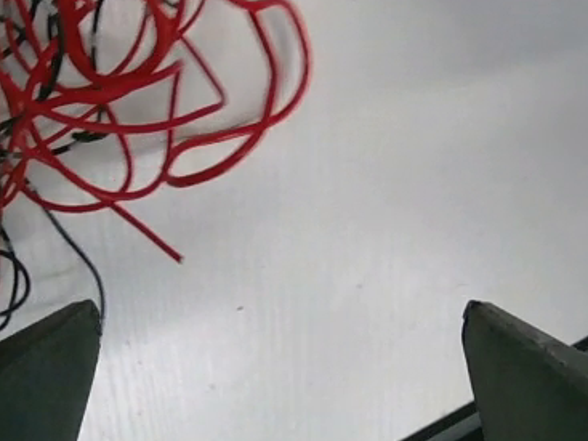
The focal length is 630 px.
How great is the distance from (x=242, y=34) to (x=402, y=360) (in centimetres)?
16.6

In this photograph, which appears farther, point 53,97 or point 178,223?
point 178,223

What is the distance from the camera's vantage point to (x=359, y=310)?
0.252 metres

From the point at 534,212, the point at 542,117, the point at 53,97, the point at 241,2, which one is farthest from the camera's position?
the point at 534,212

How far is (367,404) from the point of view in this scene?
0.279 m

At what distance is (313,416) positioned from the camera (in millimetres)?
261

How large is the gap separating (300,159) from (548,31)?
0.122m

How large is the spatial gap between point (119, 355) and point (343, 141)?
0.332 feet

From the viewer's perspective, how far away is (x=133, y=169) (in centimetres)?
17.6

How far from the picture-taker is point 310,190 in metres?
0.214

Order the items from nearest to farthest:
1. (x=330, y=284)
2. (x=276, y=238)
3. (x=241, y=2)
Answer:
1. (x=241, y=2)
2. (x=276, y=238)
3. (x=330, y=284)

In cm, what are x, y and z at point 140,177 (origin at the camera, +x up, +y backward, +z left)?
(1.2, -17.8, 4.3)

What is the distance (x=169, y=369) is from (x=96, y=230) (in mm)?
59

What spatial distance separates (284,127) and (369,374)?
126mm

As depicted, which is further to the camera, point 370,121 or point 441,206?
point 441,206

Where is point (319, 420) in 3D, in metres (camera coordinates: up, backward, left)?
(-0.085, -0.265, -0.011)

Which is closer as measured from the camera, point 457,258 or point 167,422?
point 167,422

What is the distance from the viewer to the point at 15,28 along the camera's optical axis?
145 mm

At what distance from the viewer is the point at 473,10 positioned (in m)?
0.225

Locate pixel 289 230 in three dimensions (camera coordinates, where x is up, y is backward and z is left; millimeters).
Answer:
(-3, -216, 2)

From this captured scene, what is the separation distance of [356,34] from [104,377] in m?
0.134

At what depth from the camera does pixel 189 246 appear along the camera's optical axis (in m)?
0.196

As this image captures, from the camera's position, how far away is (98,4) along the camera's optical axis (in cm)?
15.4
